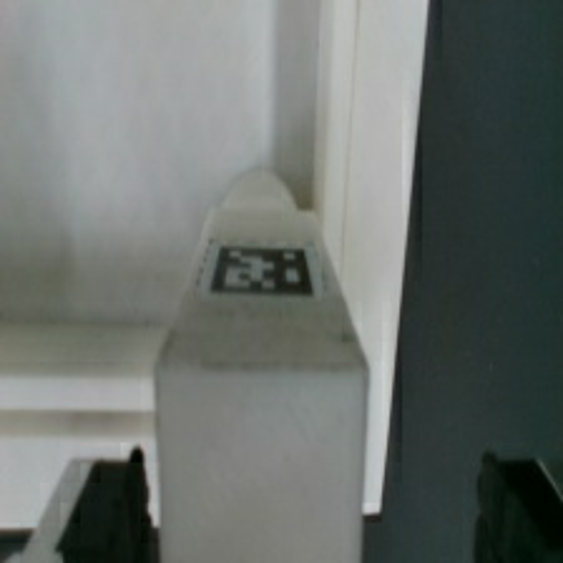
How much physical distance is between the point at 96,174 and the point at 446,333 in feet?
0.462

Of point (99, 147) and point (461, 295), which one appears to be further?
point (461, 295)

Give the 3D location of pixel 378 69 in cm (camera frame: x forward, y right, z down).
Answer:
(11.7, 2.7, -3.4)

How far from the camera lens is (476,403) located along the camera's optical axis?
17.4cm

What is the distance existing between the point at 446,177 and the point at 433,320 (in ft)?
0.111

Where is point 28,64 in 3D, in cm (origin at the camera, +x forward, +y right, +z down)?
(13.3, -8.6, -4.0)

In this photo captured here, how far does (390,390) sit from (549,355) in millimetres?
86

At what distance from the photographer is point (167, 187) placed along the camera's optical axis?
0.144m

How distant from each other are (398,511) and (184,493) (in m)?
0.146

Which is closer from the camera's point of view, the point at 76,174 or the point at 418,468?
the point at 76,174

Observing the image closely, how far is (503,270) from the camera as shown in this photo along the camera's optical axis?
164 mm

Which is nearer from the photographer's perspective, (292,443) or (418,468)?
(292,443)

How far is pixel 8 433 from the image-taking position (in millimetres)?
129

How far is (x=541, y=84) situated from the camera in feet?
0.497

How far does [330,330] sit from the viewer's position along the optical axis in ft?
0.215

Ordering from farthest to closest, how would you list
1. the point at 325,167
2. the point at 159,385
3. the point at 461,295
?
the point at 461,295 → the point at 325,167 → the point at 159,385

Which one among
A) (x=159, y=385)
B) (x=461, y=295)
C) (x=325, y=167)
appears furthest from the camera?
(x=461, y=295)

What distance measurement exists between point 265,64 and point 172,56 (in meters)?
0.032

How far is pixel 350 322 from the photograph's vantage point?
0.068 meters

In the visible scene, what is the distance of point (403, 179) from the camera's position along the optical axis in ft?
0.406

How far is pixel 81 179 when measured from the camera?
142 mm

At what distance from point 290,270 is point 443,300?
0.337ft

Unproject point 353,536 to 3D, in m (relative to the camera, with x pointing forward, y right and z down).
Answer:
(0.062, 0.010, 0.023)
